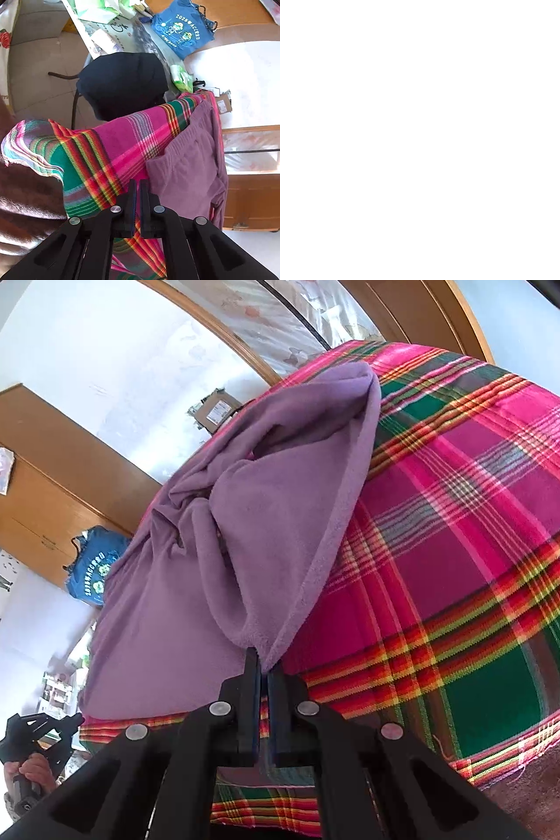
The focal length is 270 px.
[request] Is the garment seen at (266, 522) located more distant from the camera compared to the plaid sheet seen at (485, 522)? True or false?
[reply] true
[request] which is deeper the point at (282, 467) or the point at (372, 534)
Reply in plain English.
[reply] The point at (282, 467) is more distant.
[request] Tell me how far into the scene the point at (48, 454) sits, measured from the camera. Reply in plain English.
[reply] Roughly 93.4 cm from the viewpoint.
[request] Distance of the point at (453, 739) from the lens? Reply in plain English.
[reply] The camera is 7.8 cm from the point at (453, 739).
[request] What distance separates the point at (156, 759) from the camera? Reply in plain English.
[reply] Approximately 5.5 cm.
